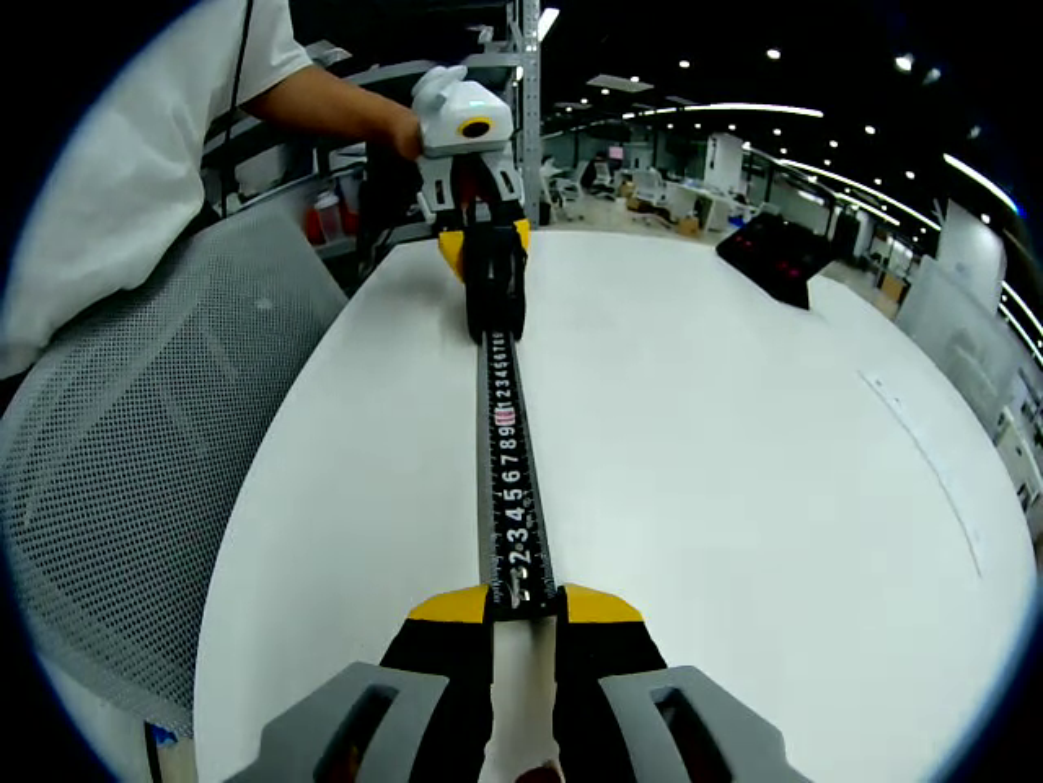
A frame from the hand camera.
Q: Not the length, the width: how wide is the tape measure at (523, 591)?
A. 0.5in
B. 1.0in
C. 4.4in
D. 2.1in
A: B. 1.0in
